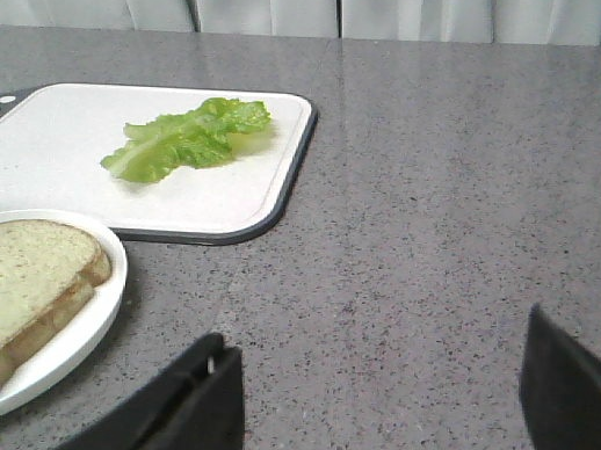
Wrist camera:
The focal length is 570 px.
Query: How far forward, along the gripper's axis, is the bread from the tips of the jaws (mm)? No need to be exact.
Result: approx. 246 mm
Query: How far forward, along the gripper's axis, is the lettuce from the tips of the jaws (mm)? No need to be exact.
Result: approx. 405 mm
Query: What side-to-side motion aligns the claw with the lettuce (mm)? No need to be exact.
Result: 158 mm left
